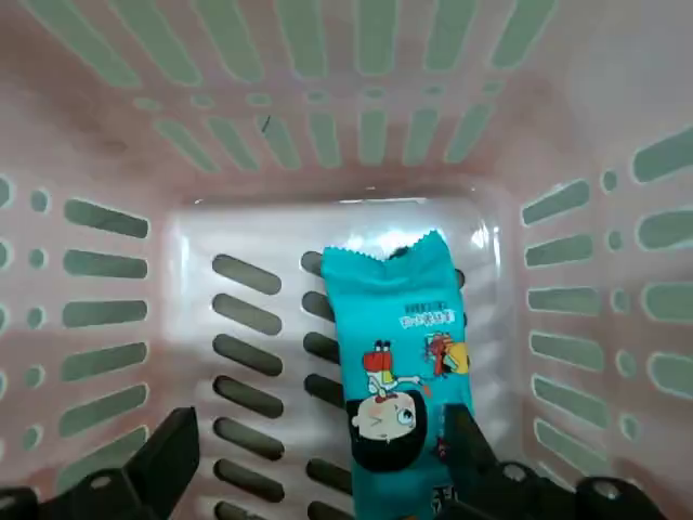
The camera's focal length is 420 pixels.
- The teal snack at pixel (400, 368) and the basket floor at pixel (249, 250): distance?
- The estimated distance from the basket floor at pixel (249, 250) to the teal snack at pixel (400, 368) is 87 millimetres.
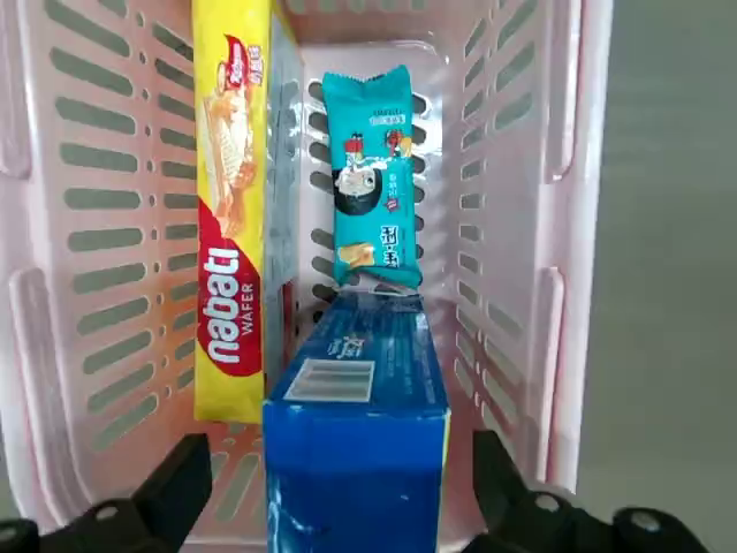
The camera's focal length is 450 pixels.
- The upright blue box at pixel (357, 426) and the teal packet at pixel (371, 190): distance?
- The estimated distance from the teal packet at pixel (371, 190) to the upright blue box at pixel (357, 426) is 154 millimetres.
